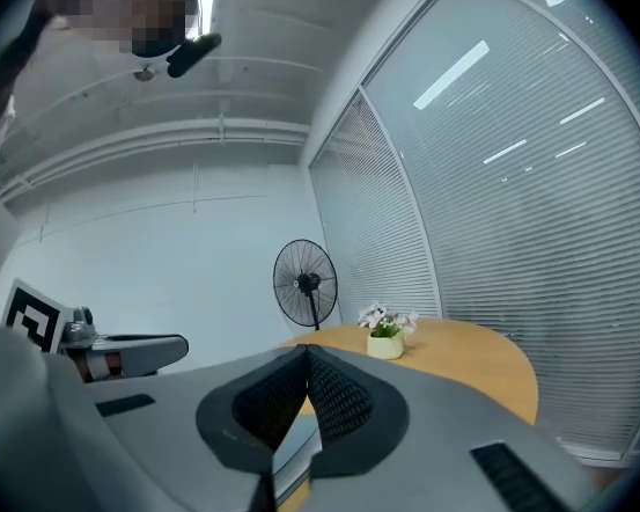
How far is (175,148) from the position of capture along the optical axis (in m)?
1.62

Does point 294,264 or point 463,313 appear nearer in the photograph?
point 463,313

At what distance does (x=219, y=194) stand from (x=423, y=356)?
2.20m

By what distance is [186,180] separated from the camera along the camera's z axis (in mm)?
1626

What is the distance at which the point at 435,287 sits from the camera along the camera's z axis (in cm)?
83.5

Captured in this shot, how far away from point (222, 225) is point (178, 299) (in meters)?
0.89

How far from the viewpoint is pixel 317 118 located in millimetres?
1632

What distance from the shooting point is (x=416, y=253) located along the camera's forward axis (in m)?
0.94

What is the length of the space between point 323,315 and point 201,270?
50.03 inches

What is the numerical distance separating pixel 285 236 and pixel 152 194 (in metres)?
1.66

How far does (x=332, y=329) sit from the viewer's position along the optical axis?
3.196ft

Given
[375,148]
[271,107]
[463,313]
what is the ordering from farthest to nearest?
[271,107]
[375,148]
[463,313]

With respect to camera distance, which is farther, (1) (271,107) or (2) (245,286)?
(1) (271,107)

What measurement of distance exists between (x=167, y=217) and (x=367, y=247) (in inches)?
79.74

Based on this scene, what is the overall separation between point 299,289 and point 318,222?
0.78 meters

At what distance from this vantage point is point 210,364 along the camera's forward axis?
4.498ft

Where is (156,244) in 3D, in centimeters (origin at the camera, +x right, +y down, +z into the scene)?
(-166.8, -11.8, 137.7)

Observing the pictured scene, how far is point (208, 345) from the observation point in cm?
140.6

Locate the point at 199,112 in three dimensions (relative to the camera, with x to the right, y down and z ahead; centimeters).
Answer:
(-154.7, -189.6, 161.4)

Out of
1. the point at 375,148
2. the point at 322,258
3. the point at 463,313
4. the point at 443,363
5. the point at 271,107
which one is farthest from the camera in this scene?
the point at 271,107

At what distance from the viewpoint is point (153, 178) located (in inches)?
57.55

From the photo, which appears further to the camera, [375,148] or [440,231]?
[375,148]

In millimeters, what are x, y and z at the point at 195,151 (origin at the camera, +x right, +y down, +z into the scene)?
(-1574, -1351, 1726)
